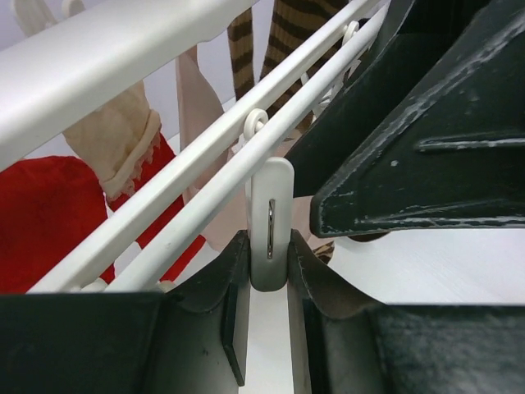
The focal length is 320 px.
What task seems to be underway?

The gripper seems to be attaching or removing a small white piece at a rack with fabric items hanging on it.

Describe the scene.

Black gripper fingers are around a small white piece by a pair of thin white rods. Behind the rods hang fabric items in red, beige and dark stripes. The background is pale and plain.

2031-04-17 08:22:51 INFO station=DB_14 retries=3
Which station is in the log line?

The station is DB_14.

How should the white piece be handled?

Hold it gently by its sides and avoid yanking on the rods next to it.

